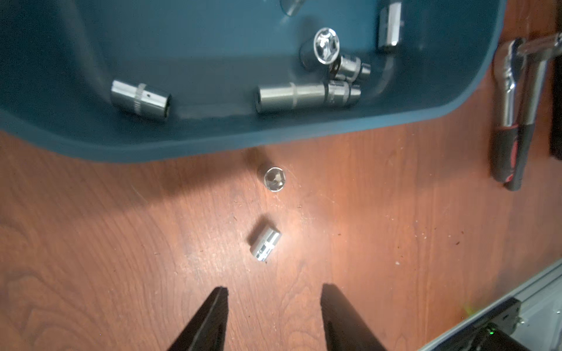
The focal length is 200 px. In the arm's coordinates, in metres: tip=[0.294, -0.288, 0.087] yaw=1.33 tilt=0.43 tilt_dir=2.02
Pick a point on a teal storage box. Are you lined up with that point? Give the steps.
Teal storage box: pixel (213, 145)
Where the gripper would land: (248, 224)
Gap right in the picture ≈ -0.026 m
Gap up in the picture ≈ 0.065 m
Picture right, in the arm's axes = (cos(yaw), sin(yaw)) = (cos(1.33), sin(1.33)) = (0.238, 0.971)
Picture up, in the arm's axes = (-sin(yaw), cos(yaw)) = (-0.971, 0.238)
Move = gap right · picture right + gap up · picture up = -0.026 · (0.238, 0.971) + 0.065 · (-0.971, 0.238) = (-0.069, -0.010) m
Goal = tip + move = (0.294, -0.288) + (-0.069, -0.010) = (0.225, -0.298) m
Distance to move = √((-0.069)² + (-0.010)²) = 0.070 m
Lined up (within 0.02 m)? 0.070 ≥ 0.02, so no
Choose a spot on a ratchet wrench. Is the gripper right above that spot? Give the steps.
Ratchet wrench: pixel (511, 90)
Where the gripper would land: (248, 224)
Gap right in the picture ≈ 0.296 m
Gap up in the picture ≈ 0.114 m
Picture right, in the arm's axes = (cos(yaw), sin(yaw)) = (cos(1.33), sin(1.33)) = (0.238, 0.971)
Picture up, in the arm's axes = (-sin(yaw), cos(yaw)) = (-0.971, 0.238)
Move = gap right · picture right + gap up · picture up = 0.296 · (0.238, 0.971) + 0.114 · (-0.971, 0.238) = (-0.040, 0.315) m
Goal = tip + move = (0.294, -0.288) + (-0.040, 0.315) = (0.254, 0.027) m
Distance to move = √((-0.040)² + 0.315²) = 0.318 m
Lined up (within 0.02 m)? 0.318 ≥ 0.02, so no
